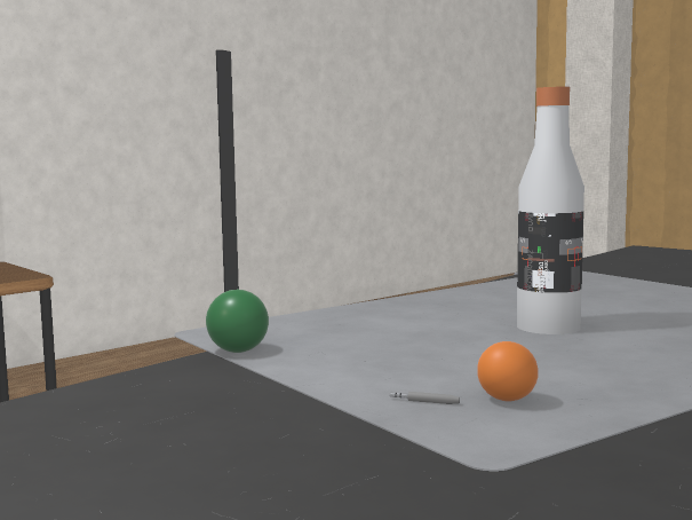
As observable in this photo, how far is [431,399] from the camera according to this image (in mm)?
621

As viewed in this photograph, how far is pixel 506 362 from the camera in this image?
0.608 meters

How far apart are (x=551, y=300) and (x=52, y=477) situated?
1.641ft

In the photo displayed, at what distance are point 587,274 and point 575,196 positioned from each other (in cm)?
36.5

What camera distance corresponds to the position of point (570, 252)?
0.817 metres

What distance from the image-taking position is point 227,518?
0.441 m

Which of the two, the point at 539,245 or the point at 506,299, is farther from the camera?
the point at 506,299

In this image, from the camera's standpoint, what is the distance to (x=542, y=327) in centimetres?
82.8

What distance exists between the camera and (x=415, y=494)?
47.2 centimetres

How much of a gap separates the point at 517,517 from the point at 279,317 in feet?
1.623

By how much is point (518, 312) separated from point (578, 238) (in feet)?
0.298

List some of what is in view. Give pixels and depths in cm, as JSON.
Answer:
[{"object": "bottle", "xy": [550, 225], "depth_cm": 81.1}, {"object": "plug", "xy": [428, 398], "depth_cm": 62.2}, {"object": "ball", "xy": [237, 321], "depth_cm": 73.8}]

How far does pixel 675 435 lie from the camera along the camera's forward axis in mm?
561

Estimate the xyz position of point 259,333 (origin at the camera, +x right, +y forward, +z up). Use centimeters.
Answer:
(-7.7, 75.0, -6.5)

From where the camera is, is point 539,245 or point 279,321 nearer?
point 539,245

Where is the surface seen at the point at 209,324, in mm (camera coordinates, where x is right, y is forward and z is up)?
(-120, 749, -57)

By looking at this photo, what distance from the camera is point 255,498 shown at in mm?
465
